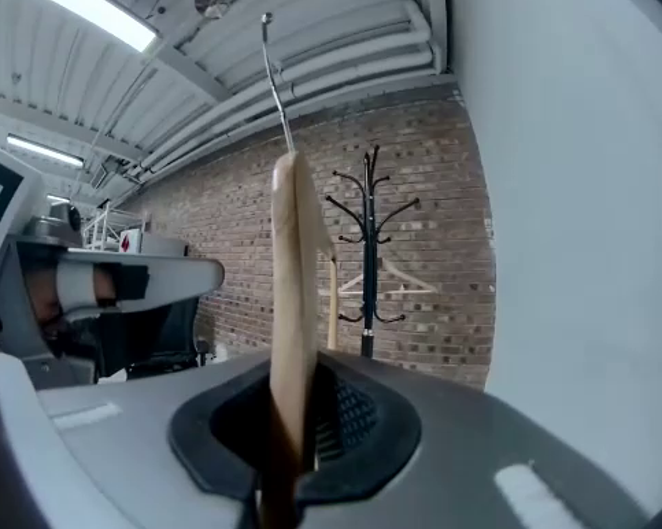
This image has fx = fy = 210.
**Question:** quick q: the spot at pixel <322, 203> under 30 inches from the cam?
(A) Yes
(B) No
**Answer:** B

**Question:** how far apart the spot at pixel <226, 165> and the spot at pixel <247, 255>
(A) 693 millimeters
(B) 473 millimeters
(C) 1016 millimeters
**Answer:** C

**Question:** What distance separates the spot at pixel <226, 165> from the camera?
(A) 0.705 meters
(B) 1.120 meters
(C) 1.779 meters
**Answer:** C

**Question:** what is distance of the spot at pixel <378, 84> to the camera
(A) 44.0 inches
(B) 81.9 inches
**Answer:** A

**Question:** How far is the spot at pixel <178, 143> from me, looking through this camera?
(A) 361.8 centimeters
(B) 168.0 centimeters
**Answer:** B

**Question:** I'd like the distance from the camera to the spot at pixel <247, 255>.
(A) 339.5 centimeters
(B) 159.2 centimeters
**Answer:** B

